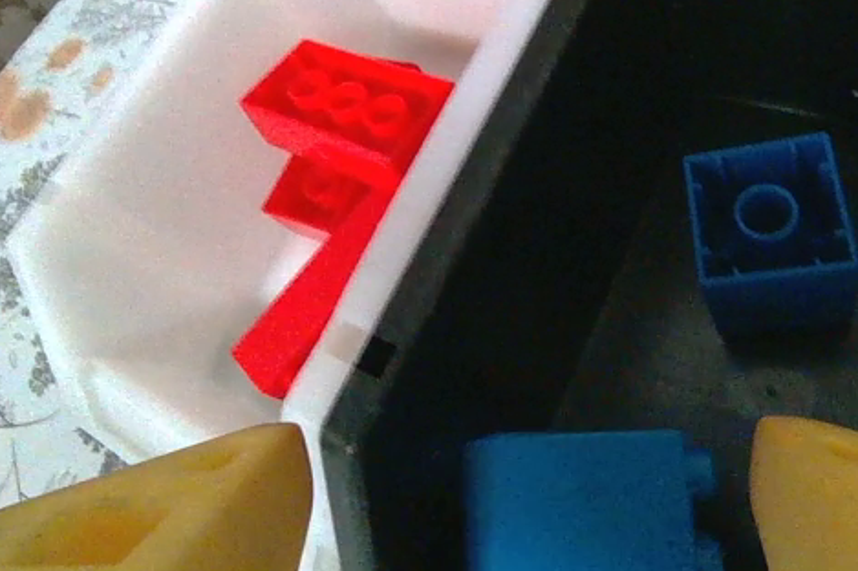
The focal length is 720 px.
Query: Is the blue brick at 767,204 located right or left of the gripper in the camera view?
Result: right
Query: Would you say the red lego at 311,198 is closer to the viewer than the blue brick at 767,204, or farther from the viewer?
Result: farther
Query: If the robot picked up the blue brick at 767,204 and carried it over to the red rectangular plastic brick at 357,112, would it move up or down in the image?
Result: up
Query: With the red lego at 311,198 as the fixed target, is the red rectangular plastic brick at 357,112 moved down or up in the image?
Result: down
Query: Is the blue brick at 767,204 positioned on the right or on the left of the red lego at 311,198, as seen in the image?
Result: right
